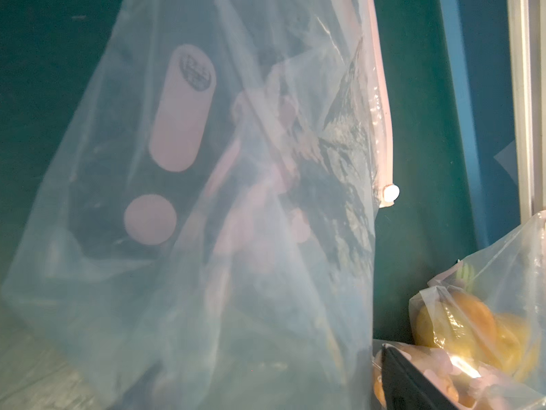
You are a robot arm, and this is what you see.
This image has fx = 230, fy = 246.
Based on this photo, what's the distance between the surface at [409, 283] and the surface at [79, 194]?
29.5 centimetres.
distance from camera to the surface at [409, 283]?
24.9 centimetres.
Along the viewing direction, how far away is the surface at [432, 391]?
6.3 centimetres.
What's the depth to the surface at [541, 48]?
20.5 centimetres.
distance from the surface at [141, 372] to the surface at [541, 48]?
39.1 centimetres.
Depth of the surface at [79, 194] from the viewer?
10.9 centimetres.
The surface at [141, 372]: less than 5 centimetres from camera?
Nope.
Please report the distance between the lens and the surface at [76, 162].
10.8 centimetres.
